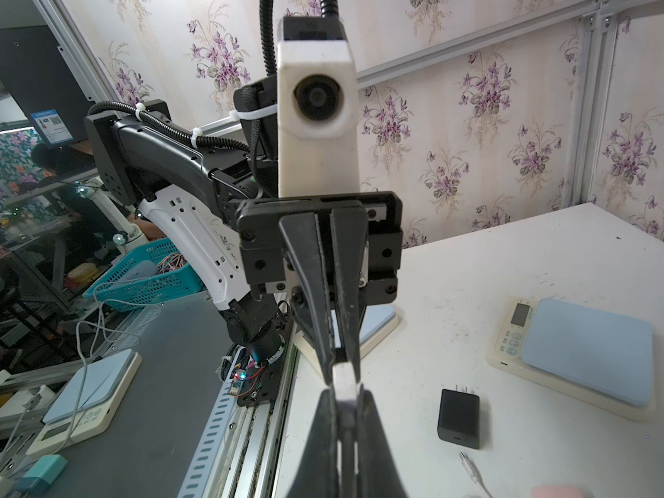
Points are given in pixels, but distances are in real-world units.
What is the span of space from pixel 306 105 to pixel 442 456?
39.3cm

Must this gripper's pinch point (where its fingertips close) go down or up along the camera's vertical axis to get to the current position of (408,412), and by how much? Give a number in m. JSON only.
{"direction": "down", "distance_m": 0.165}

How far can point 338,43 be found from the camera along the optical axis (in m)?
0.113

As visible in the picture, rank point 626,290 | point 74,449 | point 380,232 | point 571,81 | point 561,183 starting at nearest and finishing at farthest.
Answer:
point 380,232 → point 626,290 → point 74,449 → point 571,81 → point 561,183

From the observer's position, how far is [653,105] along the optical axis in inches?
18.80

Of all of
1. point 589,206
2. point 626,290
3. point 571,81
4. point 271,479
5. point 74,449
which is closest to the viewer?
point 271,479

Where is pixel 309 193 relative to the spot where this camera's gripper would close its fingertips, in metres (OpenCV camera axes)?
(-0.019, -0.082, 0.080)

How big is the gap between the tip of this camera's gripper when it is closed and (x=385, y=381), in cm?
38.4

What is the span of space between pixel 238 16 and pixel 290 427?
707 mm

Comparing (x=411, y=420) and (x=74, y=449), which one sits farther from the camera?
(x=74, y=449)

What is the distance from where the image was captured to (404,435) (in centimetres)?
36.8

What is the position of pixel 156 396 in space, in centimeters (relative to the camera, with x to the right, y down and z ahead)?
(-34.3, 27.0, 57.0)

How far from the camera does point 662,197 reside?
1.618 feet

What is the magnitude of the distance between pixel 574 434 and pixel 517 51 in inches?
25.46

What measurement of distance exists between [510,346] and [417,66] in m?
0.512

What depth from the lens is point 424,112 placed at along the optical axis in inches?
24.76

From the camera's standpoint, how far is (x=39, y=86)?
64.1 centimetres

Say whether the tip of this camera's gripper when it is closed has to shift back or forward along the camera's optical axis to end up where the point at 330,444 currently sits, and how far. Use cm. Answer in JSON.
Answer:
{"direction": "back", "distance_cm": 2.4}

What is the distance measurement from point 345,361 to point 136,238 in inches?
45.52

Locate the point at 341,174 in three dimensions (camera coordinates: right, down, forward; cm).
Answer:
(0.6, -4.2, 16.6)

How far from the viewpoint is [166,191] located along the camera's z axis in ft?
1.374

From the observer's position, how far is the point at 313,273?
130 millimetres

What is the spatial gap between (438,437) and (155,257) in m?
1.015

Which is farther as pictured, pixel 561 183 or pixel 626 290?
pixel 561 183

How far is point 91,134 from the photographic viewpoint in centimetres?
36.2

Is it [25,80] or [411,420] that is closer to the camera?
[411,420]

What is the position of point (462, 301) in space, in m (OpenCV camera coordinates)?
(0.251, 0.094, 0.521)
